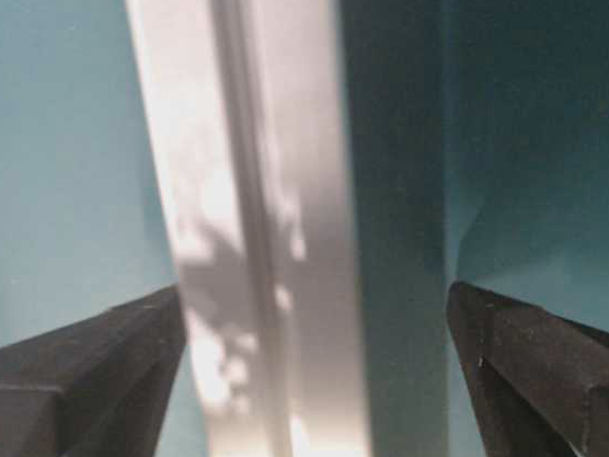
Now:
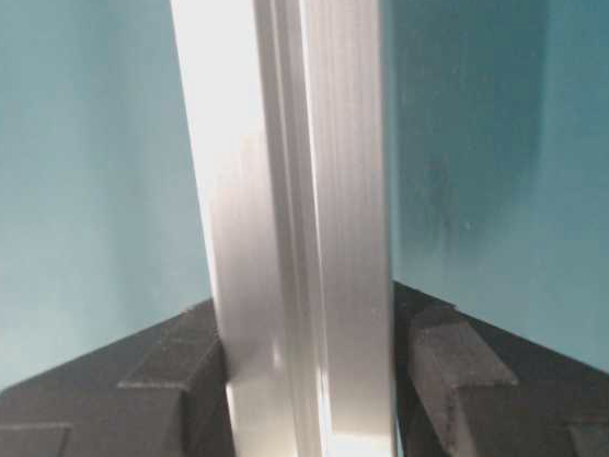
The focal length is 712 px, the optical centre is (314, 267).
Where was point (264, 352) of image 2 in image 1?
moved
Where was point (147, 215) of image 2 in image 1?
hidden
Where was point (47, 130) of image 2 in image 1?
out of view
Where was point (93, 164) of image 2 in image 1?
out of view
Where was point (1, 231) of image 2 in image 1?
out of view
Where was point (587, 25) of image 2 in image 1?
out of view
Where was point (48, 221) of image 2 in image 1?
out of view
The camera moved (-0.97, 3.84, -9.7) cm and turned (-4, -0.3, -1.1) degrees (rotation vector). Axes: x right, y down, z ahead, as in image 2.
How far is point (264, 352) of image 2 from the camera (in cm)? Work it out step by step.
Same point in image 1: it moved, so can't triangulate
Estimated depth ~ 11.7 cm
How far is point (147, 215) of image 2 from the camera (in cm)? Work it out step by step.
Same point in image 1: hidden, so can't triangulate
Estimated depth ~ 29.1 cm
